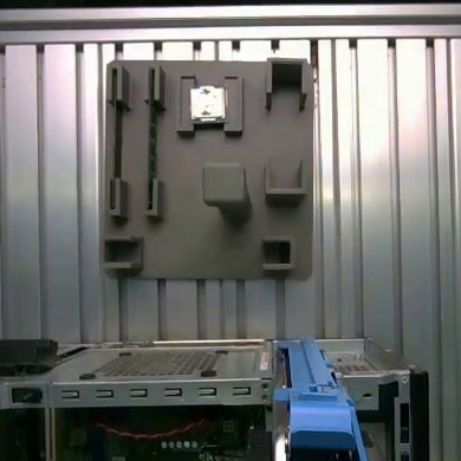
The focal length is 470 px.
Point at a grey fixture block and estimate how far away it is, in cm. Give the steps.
Position in the image: (210, 138)
Opposite edges: (208, 62), (208, 278)
Span in pixels = 278 - 62 = 216 px
Real span: about 21.5 cm
Distance = focal length * real span / span in pixels = 470 * 21.5 / 216 = 46.8 cm
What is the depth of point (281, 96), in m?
0.47
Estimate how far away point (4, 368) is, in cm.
32.0
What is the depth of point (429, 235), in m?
0.48
